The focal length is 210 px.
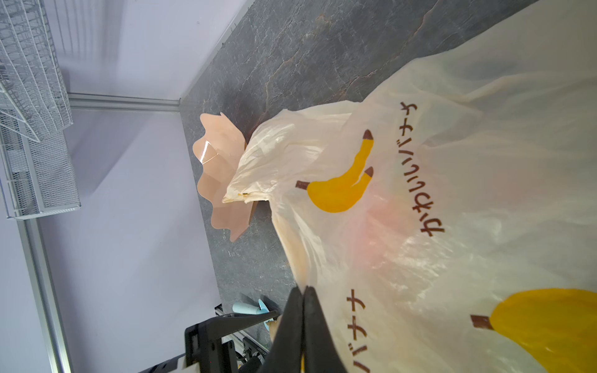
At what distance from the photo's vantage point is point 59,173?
0.463m

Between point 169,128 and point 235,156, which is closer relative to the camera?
point 235,156

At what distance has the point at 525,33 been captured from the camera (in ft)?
0.513

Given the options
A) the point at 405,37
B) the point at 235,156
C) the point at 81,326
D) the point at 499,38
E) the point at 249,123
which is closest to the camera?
the point at 499,38

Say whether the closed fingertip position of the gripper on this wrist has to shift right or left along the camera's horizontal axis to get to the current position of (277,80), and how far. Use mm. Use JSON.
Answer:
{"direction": "left", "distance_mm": 39}

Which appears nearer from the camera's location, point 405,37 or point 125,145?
point 405,37

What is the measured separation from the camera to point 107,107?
62.8cm

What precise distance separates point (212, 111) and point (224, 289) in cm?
53.8

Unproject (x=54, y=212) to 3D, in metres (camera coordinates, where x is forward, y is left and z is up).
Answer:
(0.471, 0.557, -0.068)

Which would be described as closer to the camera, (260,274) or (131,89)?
(260,274)

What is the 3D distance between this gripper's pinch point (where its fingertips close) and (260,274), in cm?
45.9

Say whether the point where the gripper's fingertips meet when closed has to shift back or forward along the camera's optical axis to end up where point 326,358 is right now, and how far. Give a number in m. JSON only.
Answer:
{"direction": "back", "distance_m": 0.036}

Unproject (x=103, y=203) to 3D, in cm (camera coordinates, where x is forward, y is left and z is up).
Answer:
(61.8, 58.4, -6.4)

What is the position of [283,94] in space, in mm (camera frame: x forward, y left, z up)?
(354, 29, 135)

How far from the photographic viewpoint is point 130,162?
671 mm

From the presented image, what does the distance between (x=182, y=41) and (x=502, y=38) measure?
572 mm

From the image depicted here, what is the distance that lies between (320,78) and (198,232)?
0.705m

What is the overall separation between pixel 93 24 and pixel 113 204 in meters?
0.452

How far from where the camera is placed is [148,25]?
42.3cm

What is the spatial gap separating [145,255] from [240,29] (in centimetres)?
68.0

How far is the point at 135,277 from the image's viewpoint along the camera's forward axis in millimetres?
646

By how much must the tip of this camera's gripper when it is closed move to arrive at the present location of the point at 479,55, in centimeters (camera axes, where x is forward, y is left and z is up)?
(7.8, -14.8, 14.7)

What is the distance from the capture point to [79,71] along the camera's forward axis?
50.7cm

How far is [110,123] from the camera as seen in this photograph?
643 millimetres

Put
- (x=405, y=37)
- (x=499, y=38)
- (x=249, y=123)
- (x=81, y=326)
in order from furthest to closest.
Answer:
(x=81, y=326), (x=249, y=123), (x=405, y=37), (x=499, y=38)

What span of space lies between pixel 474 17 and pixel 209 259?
2.914ft

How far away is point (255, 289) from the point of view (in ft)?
1.783
